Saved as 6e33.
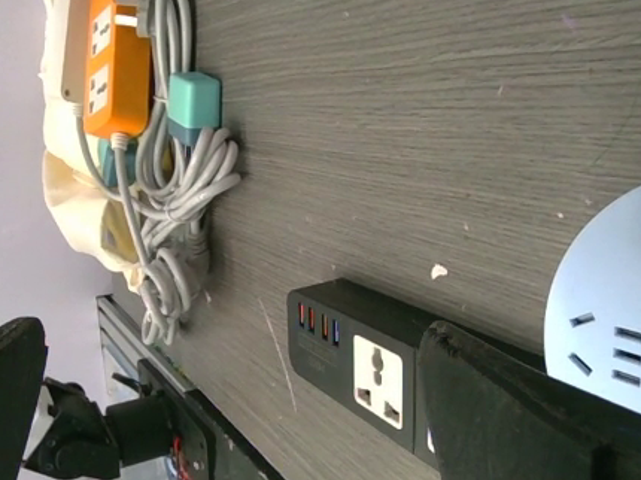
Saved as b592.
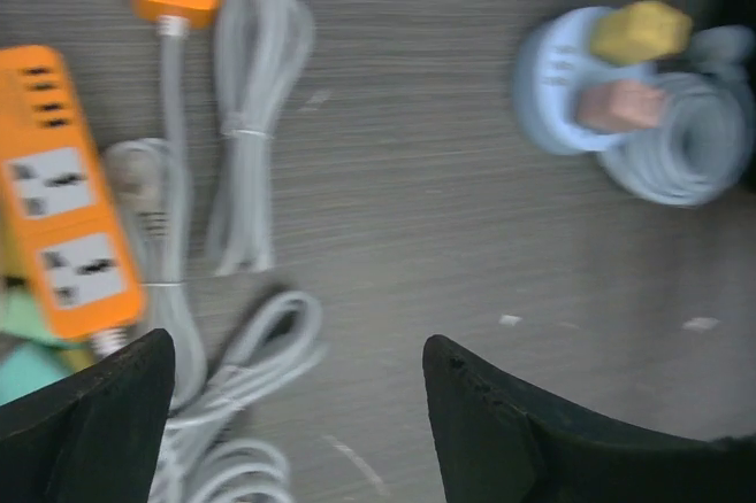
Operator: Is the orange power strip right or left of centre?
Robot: Left.
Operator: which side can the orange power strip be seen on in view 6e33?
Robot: Left.
